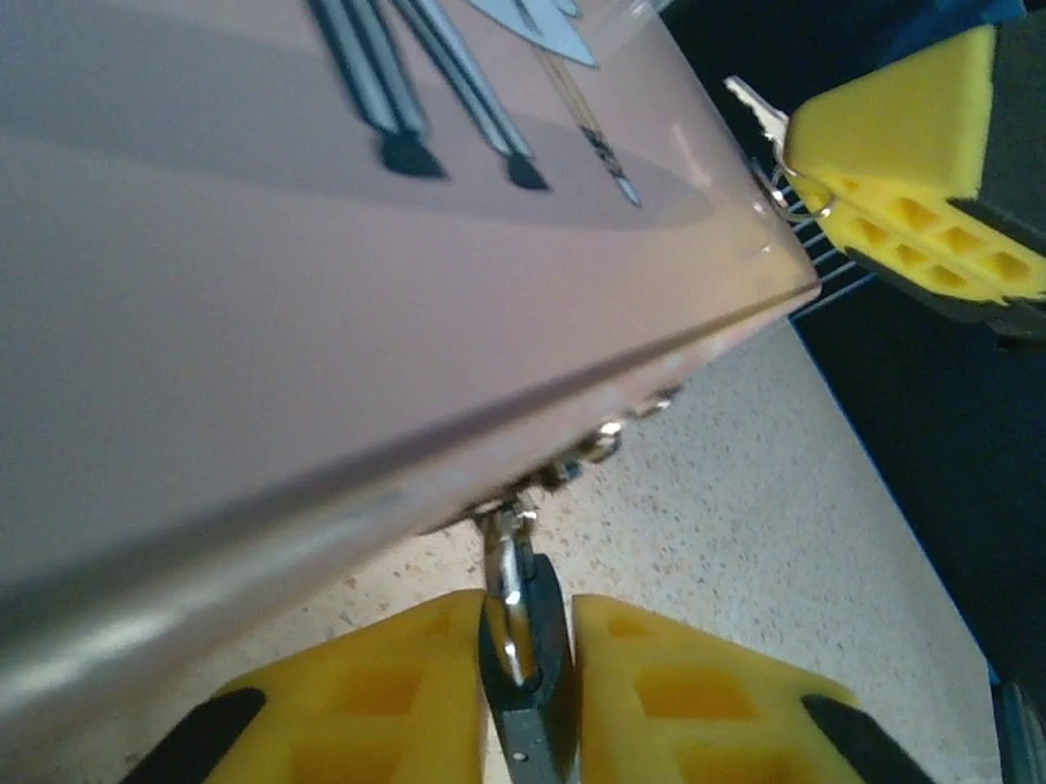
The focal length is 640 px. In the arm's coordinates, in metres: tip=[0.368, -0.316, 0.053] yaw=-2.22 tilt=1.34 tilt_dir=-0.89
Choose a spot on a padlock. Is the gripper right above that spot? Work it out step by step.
Padlock: pixel (527, 732)
Going straight down, the gripper lands at: (368, 688)
Error right in the image ~ -0.010 m (as if seen from straight overhead; perspective puts the point's pixel right of the landing spot)
Error up in the image ~ -0.017 m
Image right, in the arm's axes = (cos(yaw), sin(yaw)) = (cos(-2.22), sin(-2.22)) = (-0.605, -0.797)
Image up, in the arm's axes = (-sin(yaw), cos(yaw)) = (0.797, -0.605)
Move = error right * image right + error up * image up = -0.010 * (-0.605, -0.797) + (-0.017) * (0.797, -0.605) = (-0.007, 0.018) m
Goal = tip + move = (0.368, -0.316) + (-0.007, 0.018) = (0.361, -0.298) m
Length of the move = sqrt((-0.007)**2 + 0.018**2) = 0.019 m
Lined up (within 0.02 m)? 0.019 < 0.02, so yes
